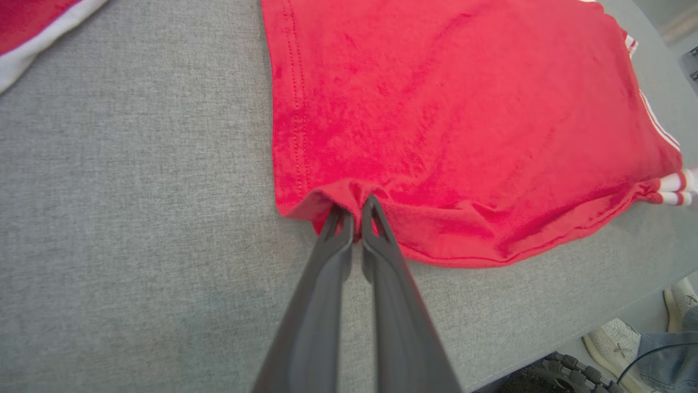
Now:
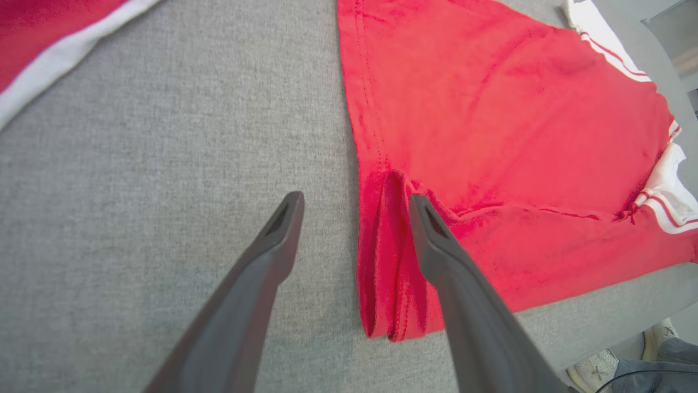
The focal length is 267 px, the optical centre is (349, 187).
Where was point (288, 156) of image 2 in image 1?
[227, 147]
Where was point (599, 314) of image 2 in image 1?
[592, 281]
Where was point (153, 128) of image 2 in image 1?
[89, 132]
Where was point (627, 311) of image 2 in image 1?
[625, 276]
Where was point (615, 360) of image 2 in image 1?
[637, 335]
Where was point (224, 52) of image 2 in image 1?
[157, 54]
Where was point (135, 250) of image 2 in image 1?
[77, 250]
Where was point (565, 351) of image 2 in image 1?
[558, 323]
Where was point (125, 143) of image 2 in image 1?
[63, 149]
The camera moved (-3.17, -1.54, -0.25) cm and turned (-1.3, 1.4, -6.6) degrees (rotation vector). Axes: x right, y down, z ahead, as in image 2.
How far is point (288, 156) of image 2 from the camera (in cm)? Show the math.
Match in image 1: (227, 147)
Lens distortion: small
Without the rotation = (227, 147) rotated by (1.3, -1.4, 6.6) degrees = (224, 126)
Parallax in x = 224 - 288 = -64 px
Pixels from centre = 224 - 349 = -125 px
Depth = (focal length * move right - pixels from centre * move ahead) / parallax = (267 * (-3.17) - (-125) * (-0.25)) / (-64) = (-846.39 - 31.25) / (-64) = -877.64 / (-64) = 13.7 cm
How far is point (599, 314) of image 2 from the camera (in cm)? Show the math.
Match in image 1: (592, 281)
Lens distortion: too large to triangulate
Estimated depth ≈ 21.7 cm
